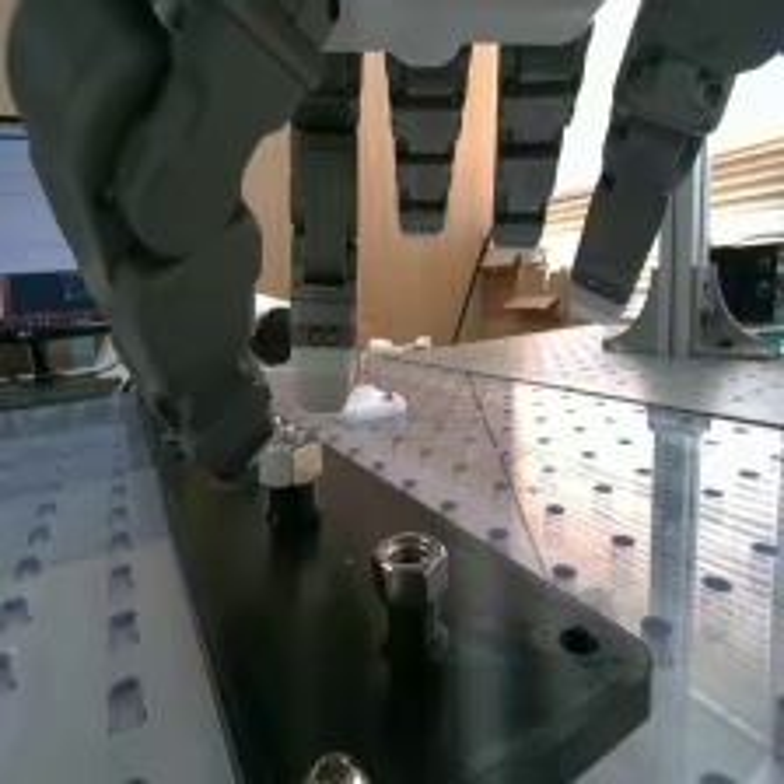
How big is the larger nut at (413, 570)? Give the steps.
Physical span: about 1.3 cm
Opposite edges: (376, 570), (446, 570)
Span in pixels = 446 - 376 = 70 px
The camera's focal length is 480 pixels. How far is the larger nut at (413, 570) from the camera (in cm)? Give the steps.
Depth = focal length * physical span / span in pixels = 480 * 1.3 / 70 = 8.9 cm
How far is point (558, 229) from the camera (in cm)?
313.6
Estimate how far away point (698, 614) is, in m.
0.10
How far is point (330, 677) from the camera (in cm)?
8.4
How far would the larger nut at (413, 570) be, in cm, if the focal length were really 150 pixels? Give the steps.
Depth = focal length * physical span / span in pixels = 150 * 1.3 / 70 = 2.8 cm
